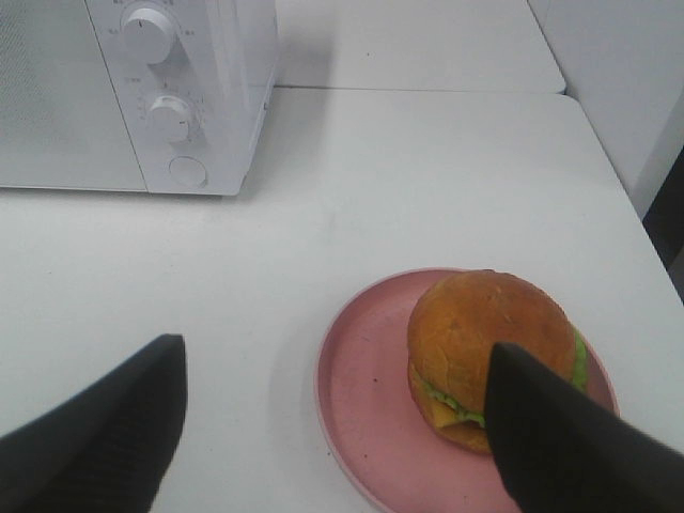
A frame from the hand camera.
pixel <304, 207> camera distance: 542 millimetres
pixel <189, 442> → the pink plate at <363, 418> length: 124 millimetres
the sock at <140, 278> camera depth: sock not visible
